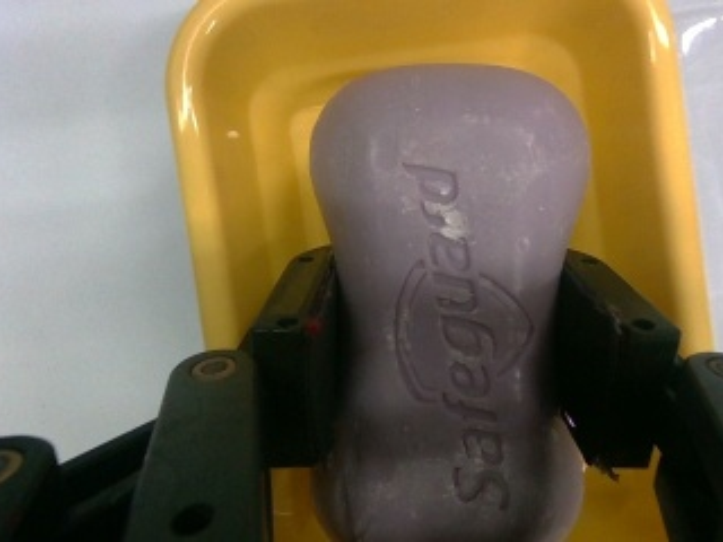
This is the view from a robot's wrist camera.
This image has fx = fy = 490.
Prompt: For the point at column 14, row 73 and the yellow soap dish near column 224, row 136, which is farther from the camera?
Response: The point at column 14, row 73

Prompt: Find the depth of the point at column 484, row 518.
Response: About 7.1 cm

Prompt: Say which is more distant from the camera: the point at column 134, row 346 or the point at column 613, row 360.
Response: The point at column 134, row 346

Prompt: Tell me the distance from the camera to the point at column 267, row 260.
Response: About 10.5 cm

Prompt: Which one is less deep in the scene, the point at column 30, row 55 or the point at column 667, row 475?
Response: The point at column 667, row 475

